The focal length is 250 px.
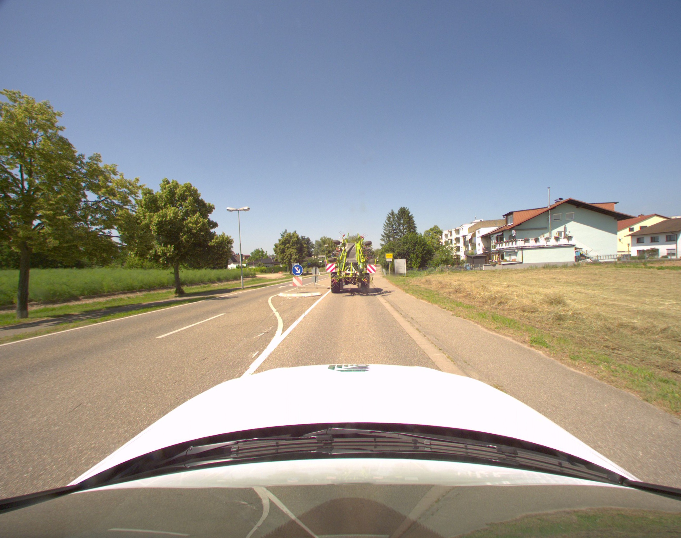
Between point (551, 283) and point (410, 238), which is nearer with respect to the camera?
point (551, 283)

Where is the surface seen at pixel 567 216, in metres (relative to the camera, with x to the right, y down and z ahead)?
(31.63, -7.14, 36.21)

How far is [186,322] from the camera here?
7460 mm

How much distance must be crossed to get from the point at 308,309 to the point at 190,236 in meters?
13.9

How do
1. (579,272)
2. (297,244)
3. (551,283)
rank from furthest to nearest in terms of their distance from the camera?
(297,244)
(579,272)
(551,283)

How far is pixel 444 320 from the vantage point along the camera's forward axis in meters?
6.81

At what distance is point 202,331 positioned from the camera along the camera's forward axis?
641cm

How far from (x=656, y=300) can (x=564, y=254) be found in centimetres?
2526

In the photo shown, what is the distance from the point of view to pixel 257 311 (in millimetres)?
9333

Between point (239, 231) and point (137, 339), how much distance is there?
15.3 m

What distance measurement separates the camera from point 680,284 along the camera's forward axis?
16.0m

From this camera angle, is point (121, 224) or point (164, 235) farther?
point (164, 235)

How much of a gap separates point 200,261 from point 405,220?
68.0m

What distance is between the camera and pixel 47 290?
16397 millimetres

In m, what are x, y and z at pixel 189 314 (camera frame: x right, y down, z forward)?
(-5.45, 1.63, 8.93)

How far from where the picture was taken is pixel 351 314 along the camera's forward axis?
27.6ft

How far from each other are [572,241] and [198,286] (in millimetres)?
46216

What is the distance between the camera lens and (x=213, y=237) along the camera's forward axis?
62.1 ft

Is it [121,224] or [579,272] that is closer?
[121,224]

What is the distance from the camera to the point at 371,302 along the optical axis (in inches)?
448

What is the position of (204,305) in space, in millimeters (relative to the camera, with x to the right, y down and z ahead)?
(-6190, 1666, 11232)

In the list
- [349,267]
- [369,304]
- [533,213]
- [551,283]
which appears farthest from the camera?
[533,213]

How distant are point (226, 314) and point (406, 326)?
618cm
